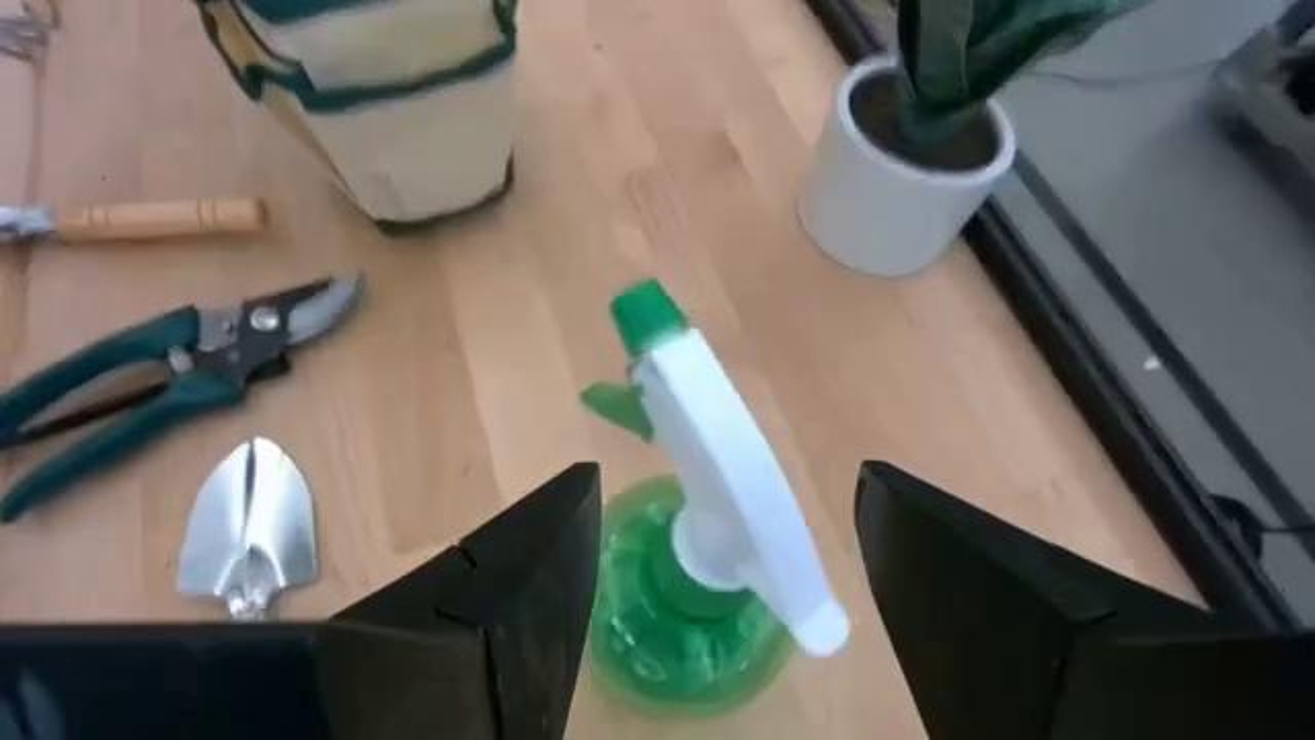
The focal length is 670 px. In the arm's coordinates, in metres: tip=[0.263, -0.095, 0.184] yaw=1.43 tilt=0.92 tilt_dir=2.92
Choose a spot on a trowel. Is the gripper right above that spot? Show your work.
Trowel: at (249, 543)
Going straight down, the gripper lands at: (653, 636)
Gap right in the image: about -0.159 m
Gap up in the image: about 0.040 m
Image right, in the arm's axes = (cos(yaw), sin(yaw)) = (cos(1.43), sin(1.43)) = (0.140, 0.990)
Image up, in the arm's axes = (-sin(yaw), cos(yaw)) = (-0.990, 0.140)
Move = gap right * image right + gap up * image up = -0.159 * (0.140, 0.990) + 0.040 * (-0.990, 0.140) = (-0.062, -0.152) m
Goal = tip + move = (0.263, -0.095) + (-0.062, -0.152) = (0.201, -0.247) m
Distance to move = sqrt((-0.062)^2 + (-0.152)^2) = 0.164 m
Lined up (within 0.02 m)? 0.164 >= 0.02, so no
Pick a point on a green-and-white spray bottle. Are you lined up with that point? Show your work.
Green-and-white spray bottle: at (664, 613)
Going straight down, the gripper lands at: (653, 636)
Gap right in the image: about 0.002 m
Gap up in the image: about 0.006 m
Image right, in the arm's axes = (cos(yaw), sin(yaw)) = (cos(1.43), sin(1.43)) = (0.140, 0.990)
Image up, in the arm's axes = (-sin(yaw), cos(yaw)) = (-0.990, 0.140)
Move = gap right * image right + gap up * image up = 0.002 * (0.140, 0.990) + 0.006 * (-0.990, 0.140) = (-0.006, 0.003) m
Goal = tip + move = (0.263, -0.095) + (-0.006, 0.003) = (0.257, -0.092) m
Distance to move = sqrt((-0.006)^2 + 0.003^2) = 0.007 m
Lined up (within 0.02 m)? 0.007 < 0.02, so yes
